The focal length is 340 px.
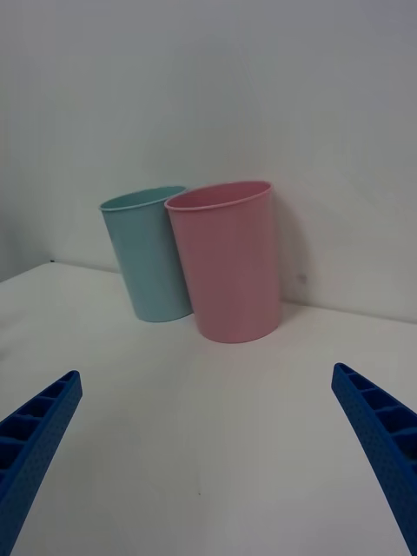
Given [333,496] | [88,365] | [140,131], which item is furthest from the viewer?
[140,131]

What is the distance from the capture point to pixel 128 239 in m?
0.574

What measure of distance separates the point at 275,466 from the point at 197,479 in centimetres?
8.0

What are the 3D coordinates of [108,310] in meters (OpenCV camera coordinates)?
(-0.205, 0.063, 0.724)

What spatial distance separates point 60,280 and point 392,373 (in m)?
0.816

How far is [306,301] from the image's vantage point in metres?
0.609

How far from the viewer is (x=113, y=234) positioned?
1.927ft

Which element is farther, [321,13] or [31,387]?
[31,387]

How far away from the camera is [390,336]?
48.3 centimetres

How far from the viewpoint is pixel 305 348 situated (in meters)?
0.495

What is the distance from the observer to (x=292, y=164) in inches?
20.28

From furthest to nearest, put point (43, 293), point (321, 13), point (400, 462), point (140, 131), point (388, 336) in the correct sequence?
point (43, 293), point (140, 131), point (388, 336), point (321, 13), point (400, 462)

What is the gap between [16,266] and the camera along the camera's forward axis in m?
1.218

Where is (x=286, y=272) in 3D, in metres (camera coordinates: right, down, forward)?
(0.144, -0.015, 0.608)

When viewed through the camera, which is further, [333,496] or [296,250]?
[296,250]

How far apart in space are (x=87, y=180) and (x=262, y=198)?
0.531 meters

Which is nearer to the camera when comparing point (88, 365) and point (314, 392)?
point (314, 392)

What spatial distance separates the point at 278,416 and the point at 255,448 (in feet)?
0.162

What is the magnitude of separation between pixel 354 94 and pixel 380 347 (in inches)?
13.18

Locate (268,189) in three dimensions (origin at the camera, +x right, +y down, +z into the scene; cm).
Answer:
(9.2, -13.2, 49.7)

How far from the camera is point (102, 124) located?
0.717 metres

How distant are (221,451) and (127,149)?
59.3 centimetres

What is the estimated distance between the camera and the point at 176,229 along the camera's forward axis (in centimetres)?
50.4
